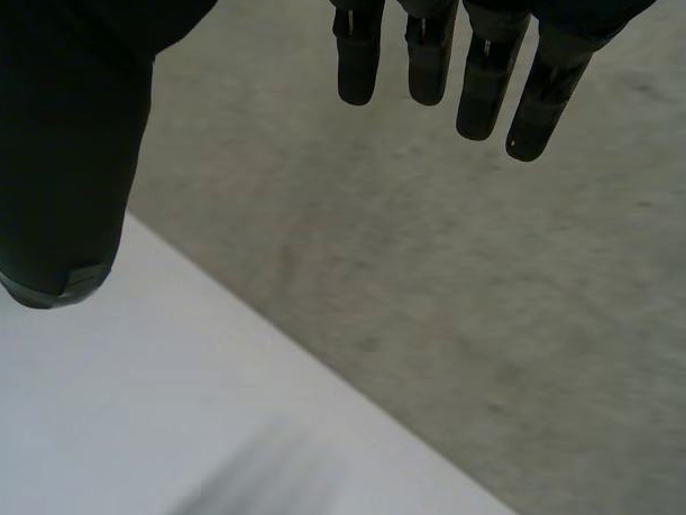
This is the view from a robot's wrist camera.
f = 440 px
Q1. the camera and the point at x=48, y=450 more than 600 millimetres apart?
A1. no

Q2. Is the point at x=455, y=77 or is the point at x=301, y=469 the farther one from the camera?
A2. the point at x=455, y=77

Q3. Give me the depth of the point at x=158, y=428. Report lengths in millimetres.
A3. 393 millimetres

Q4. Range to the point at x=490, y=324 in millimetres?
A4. 628 millimetres

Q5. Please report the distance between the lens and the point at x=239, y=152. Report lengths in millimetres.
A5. 730 millimetres

